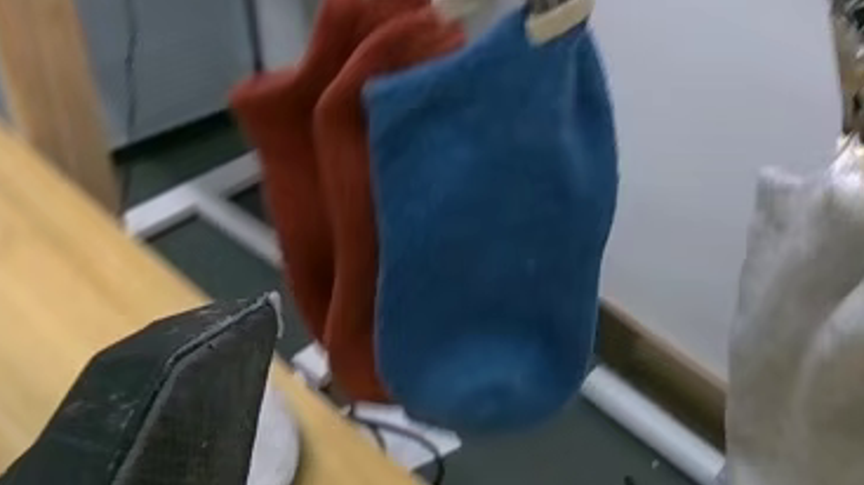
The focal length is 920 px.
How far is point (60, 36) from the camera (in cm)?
54.7
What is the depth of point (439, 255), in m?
0.341
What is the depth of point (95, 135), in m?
0.593
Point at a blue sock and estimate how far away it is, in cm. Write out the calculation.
Pixel: (490, 137)
Edge pixels: (377, 225), (613, 215)
Span in pixels = √((613 − 377)² + (225 − 215)²) = 236 px
Physical span ≈ 8.8 cm
Distance = focal length × physical span ÷ span in pixels = 920 × 8.8 ÷ 236 = 34.3 cm
